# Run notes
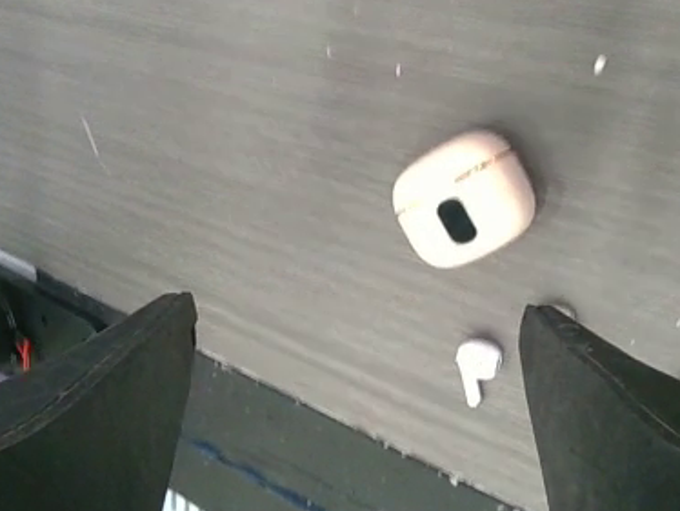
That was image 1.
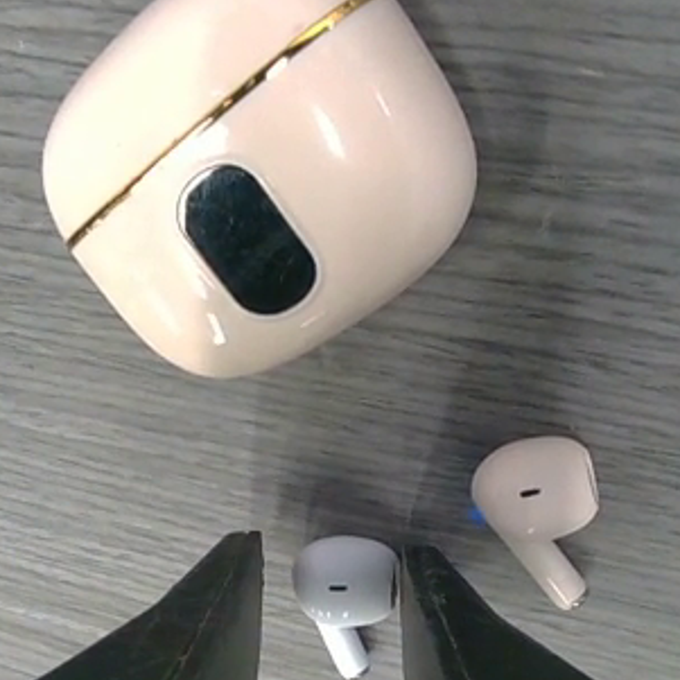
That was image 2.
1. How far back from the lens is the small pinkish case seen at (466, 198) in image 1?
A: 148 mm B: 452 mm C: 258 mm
C
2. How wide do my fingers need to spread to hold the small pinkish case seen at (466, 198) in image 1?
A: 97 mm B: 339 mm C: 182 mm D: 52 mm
D
